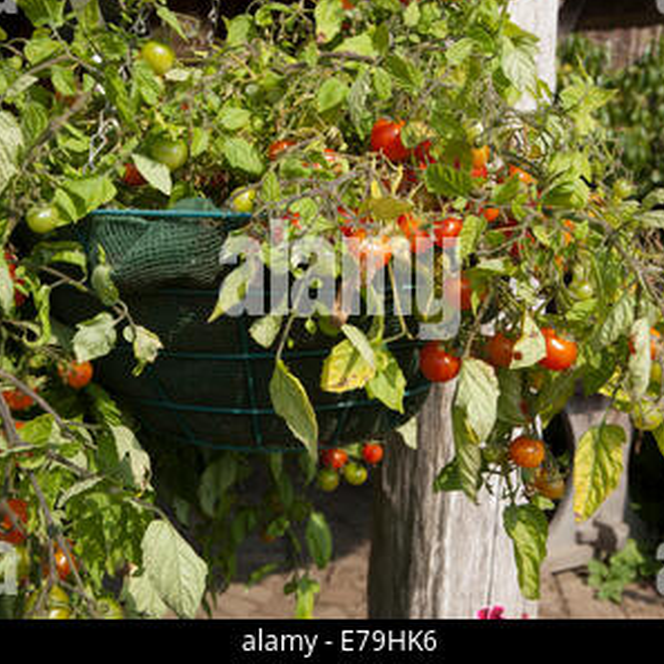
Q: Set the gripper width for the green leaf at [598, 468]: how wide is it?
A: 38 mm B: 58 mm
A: A
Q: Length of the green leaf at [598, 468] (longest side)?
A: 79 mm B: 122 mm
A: A
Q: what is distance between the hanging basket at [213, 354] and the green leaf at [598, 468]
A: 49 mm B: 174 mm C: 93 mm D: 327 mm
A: D
